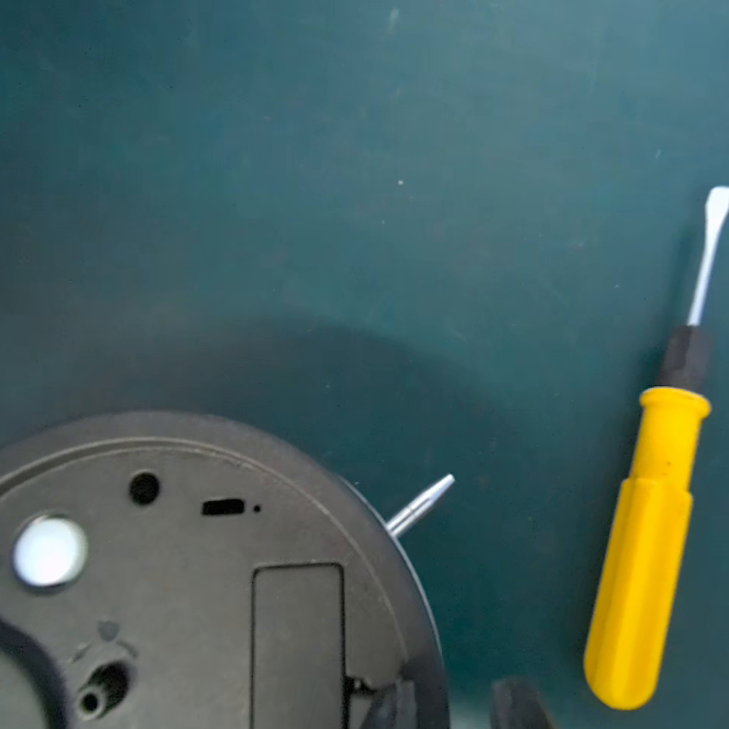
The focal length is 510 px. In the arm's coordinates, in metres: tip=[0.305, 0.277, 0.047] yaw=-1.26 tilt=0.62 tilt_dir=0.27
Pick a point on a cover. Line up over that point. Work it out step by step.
Cover: at (298, 708)
Where the gripper would land: (444, 722)
Offset right in the picture ≈ -0.026 m
Offset up in the picture ≈ 0.004 m
Picture right, in the arm's axes = (cos(yaw), sin(yaw)) = (cos(-1.26), sin(-1.26)) = (0.306, -0.952)
Picture up, in the arm's axes = (-sin(yaw), cos(yaw)) = (0.952, 0.306)
Move = offset right × picture right + offset up × picture up = -0.026 × (0.306, -0.952) + 0.004 × (0.952, 0.306) = (-0.004, 0.026) m
New position = tip + move = (0.305, 0.277) + (-0.004, 0.026) = (0.301, 0.303) m
Length of the move = √((-0.004)² + 0.026²) = 0.026 m
Lined up before moving (within 0.02 m)? 0.026 ≥ 0.02, so no
